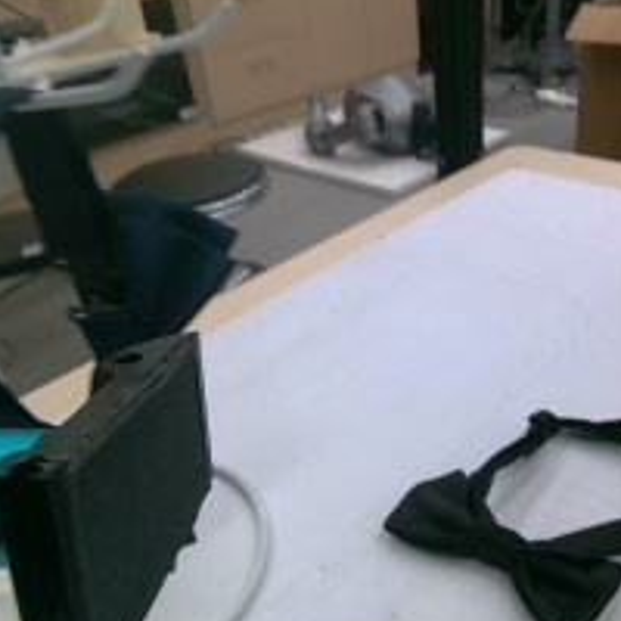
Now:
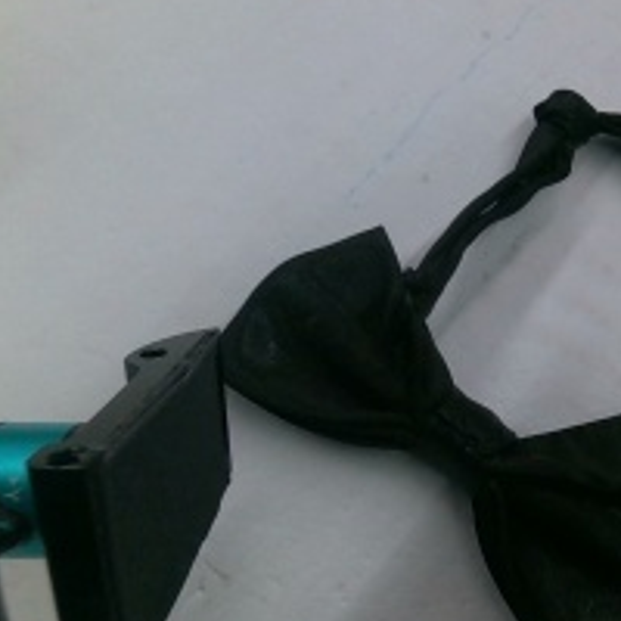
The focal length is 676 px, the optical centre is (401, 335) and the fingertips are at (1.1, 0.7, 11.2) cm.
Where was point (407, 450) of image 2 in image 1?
[479, 557]
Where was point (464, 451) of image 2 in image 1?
[504, 545]
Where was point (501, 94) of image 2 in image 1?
[514, 417]
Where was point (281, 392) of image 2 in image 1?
[414, 531]
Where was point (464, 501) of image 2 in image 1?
[507, 577]
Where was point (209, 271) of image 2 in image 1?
[380, 494]
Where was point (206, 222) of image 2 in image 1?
[378, 475]
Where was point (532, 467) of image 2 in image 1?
[536, 548]
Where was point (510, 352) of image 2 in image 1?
[527, 520]
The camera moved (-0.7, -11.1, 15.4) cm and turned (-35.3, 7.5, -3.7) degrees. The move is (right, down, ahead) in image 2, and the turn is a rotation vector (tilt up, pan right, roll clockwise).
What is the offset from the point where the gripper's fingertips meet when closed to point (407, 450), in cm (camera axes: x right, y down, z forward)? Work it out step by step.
Same point in image 1: (479, 557)
Lens distortion: small
Without the rotation = (479, 557) rotated by (35.3, -7.5, 3.7) degrees = (387, 128)
Parallax in y = 128 - 450 = -322 px
Pixels from centre = 128 - 335 = -207 px
Depth = (focal length * move down - pixels from centre * move ahead) / parallax = (676 * (-11.1) - (-207) * 15.4) / (-322) = (-7503.6 - (-3187.8)) / (-322) = -4315.8 / (-322) = 13.4 cm
Right of the camera = (x - centre x) * depth / focal length = (407 - 401) * 13.4 / 676 = 0.1 cm
Down from the camera = (y - centre y) * depth / focal length = (450 - 335) * 13.4 / 676 = 2.3 cm
Offset = (right, down, depth) - fingertips = (0.1, 2.3, 13.4) - (1.1, 0.7, 11.2) = (-1.0, 1.6, 2.2) cm
Between the fingers? no
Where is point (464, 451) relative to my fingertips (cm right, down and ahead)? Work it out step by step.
Same point in image 1: (504, 545)
Lens distortion: small
Without the rotation = (504, 545) rotated by (35.3, -7.5, 3.7) degrees = (412, 118)
Parallax in y = 118 - 451 = -333 px
Pixels from centre = 118 - 335 = -217 px
Depth = (focal length * move down - pixels from centre * move ahead) / parallax = (676 * (-11.1) - (-217) * 15.4) / (-333) = (-7503.6 - (-3341.8)) / (-333) = -4161.8 / (-333) = 12.5 cm
Right of the camera = (x - centre x) * depth / focal length = (464 - 401) * 12.5 / 676 = 1.2 cm
Down from the camera = (y - centre y) * depth / focal length = (451 - 335) * 12.5 / 676 = 2.1 cm
Offset = (right, down, depth) - fingertips = (1.2, 2.1, 12.5) - (1.1, 0.7, 11.2) = (0.1, 1.4, 1.3) cm
Between the fingers? no
